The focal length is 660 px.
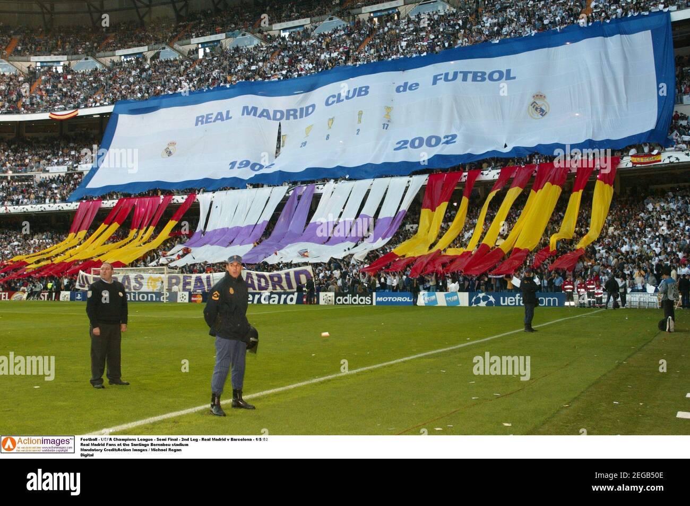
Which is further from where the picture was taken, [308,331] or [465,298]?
[465,298]

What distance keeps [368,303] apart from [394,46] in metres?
25.2

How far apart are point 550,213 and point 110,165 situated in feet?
127

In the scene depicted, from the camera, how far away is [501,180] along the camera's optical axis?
40.5 m

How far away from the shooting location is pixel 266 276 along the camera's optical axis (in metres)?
40.2

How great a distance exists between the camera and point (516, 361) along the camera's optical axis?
1196 cm

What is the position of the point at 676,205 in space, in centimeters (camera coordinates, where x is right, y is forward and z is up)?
(1827, 3656, 259)

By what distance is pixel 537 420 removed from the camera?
7.85 metres

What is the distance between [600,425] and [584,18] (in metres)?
41.4

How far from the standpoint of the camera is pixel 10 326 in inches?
877

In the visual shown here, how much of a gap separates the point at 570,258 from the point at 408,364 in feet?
74.8

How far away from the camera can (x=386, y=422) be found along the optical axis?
780cm

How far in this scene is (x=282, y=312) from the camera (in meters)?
29.6

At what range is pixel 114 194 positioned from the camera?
58.7 meters

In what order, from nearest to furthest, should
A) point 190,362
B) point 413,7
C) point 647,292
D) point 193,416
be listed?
1. point 193,416
2. point 190,362
3. point 647,292
4. point 413,7

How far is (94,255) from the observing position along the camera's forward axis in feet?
160

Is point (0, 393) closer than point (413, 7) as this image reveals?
Yes

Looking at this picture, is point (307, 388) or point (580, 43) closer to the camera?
point (307, 388)

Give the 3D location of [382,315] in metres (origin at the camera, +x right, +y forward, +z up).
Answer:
(1.53, 26.69, -2.53)

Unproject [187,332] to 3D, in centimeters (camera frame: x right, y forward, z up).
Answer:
(-473, 1995, -239)

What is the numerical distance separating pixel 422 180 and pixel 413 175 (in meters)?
2.53

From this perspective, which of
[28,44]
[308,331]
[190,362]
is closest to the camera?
[190,362]

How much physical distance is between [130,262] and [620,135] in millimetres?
33534
